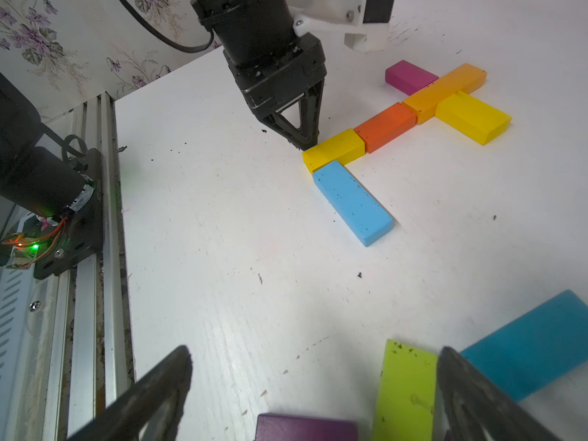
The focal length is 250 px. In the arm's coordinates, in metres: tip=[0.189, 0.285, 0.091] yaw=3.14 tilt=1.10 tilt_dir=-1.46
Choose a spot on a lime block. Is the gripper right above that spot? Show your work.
Lime block: at (406, 385)
Going straight down, the gripper lands at: (336, 380)
Error right in the picture ≈ 0.042 m
Error up in the picture ≈ -0.004 m
Picture right, in the arm's axes = (cos(yaw), sin(yaw)) = (cos(3.14), sin(3.14)) = (-1.000, 0.002)
Picture up, in the arm's axes = (-sin(yaw), cos(yaw)) = (-0.002, -1.000)
Move = error right × picture right + error up × picture up = 0.042 × (-1.000, 0.002) + (-0.004) × (-0.002, -1.000) = (-0.042, 0.004) m
Goal = tip + move = (0.189, 0.285) + (-0.042, 0.004) = (0.147, 0.289) m
Length of the move = √((-0.042)² + 0.004²) = 0.042 m
Lined up (within 0.02 m)? 0.042 ≥ 0.02, so no
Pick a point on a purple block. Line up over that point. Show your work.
Purple block: at (306, 427)
Going straight down, the gripper lands at: (336, 380)
Error right in the picture ≈ -0.017 m
Error up in the picture ≈ -0.023 m
Picture right, in the arm's axes = (cos(yaw), sin(yaw)) = (cos(3.14), sin(3.14)) = (-1.000, 0.002)
Picture up, in the arm's axes = (-sin(yaw), cos(yaw)) = (-0.002, -1.000)
Move = error right × picture right + error up × picture up = -0.017 × (-1.000, 0.002) + (-0.023) × (-0.002, -1.000) = (0.017, 0.023) m
Goal = tip + move = (0.189, 0.285) + (0.017, 0.023) = (0.206, 0.308) m
Length of the move = √(0.017² + 0.023²) = 0.029 m
Lined up before the move (within 0.02 m)? 0.029 ≥ 0.02, so no
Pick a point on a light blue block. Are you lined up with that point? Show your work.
Light blue block: at (352, 202)
Going straight down, the gripper lands at: (336, 380)
Error right in the picture ≈ 0.024 m
Error up in the picture ≈ 0.123 m
Picture right, in the arm's axes = (cos(yaw), sin(yaw)) = (cos(3.14), sin(3.14)) = (-1.000, 0.002)
Picture up, in the arm's axes = (-sin(yaw), cos(yaw)) = (-0.002, -1.000)
Move = error right × picture right + error up × picture up = 0.024 × (-1.000, 0.002) + 0.123 × (-0.002, -1.000) = (-0.024, -0.123) m
Goal = tip + move = (0.189, 0.285) + (-0.024, -0.123) = (0.165, 0.162) m
Length of the move = √((-0.024)² + (-0.123)²) = 0.125 m
Lined up (within 0.02 m)? 0.125 ≥ 0.02, so no
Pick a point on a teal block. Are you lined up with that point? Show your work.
Teal block: at (541, 343)
Going straight down, the gripper lands at: (336, 380)
Error right in the picture ≈ 0.119 m
Error up in the picture ≈ 0.014 m
Picture right, in the arm's axes = (cos(yaw), sin(yaw)) = (cos(3.14), sin(3.14)) = (-1.000, 0.002)
Picture up, in the arm's axes = (-sin(yaw), cos(yaw)) = (-0.002, -1.000)
Move = error right × picture right + error up × picture up = 0.119 × (-1.000, 0.002) + 0.014 × (-0.002, -1.000) = (-0.119, -0.014) m
Goal = tip + move = (0.189, 0.285) + (-0.119, -0.014) = (0.070, 0.271) m
Length of the move = √((-0.119)² + (-0.014)²) = 0.120 m
Lined up (within 0.02 m)? 0.120 ≥ 0.02, so no
